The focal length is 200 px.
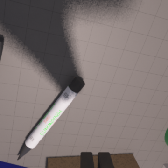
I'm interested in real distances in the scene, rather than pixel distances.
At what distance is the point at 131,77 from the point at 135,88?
1.4 cm

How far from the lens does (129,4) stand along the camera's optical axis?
155 millimetres

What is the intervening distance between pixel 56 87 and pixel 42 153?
82 mm

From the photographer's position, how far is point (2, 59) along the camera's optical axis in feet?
0.511

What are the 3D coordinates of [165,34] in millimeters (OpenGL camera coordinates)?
(72, 43, -173)

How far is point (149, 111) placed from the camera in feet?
0.696

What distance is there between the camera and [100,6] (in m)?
0.151

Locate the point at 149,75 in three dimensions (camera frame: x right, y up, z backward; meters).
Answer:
(0.063, 0.008, -0.190)

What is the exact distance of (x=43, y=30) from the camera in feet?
0.497

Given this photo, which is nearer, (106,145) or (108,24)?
(108,24)

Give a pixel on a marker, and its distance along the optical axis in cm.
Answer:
(52, 115), 17.7 cm

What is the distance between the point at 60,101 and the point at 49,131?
1.73 inches

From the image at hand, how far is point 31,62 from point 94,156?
5.18 inches

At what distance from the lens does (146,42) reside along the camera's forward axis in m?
0.173

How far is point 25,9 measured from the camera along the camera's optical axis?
0.467ft

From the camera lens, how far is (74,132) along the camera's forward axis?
0.206m
